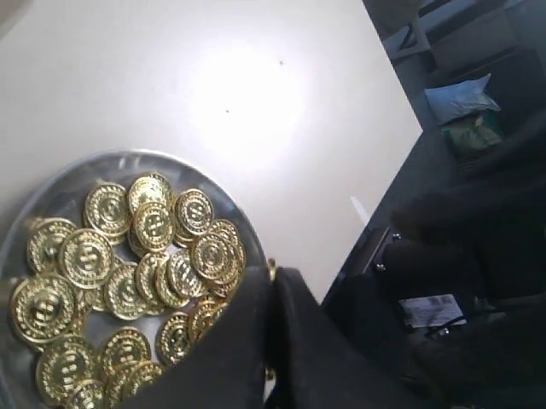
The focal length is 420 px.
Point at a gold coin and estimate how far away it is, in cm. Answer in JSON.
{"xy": [86, 255], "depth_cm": 24.9}
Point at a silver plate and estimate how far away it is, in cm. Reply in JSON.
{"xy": [61, 196], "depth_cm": 24.9}
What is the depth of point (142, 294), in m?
0.270
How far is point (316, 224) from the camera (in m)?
0.455
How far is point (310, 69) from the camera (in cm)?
55.3
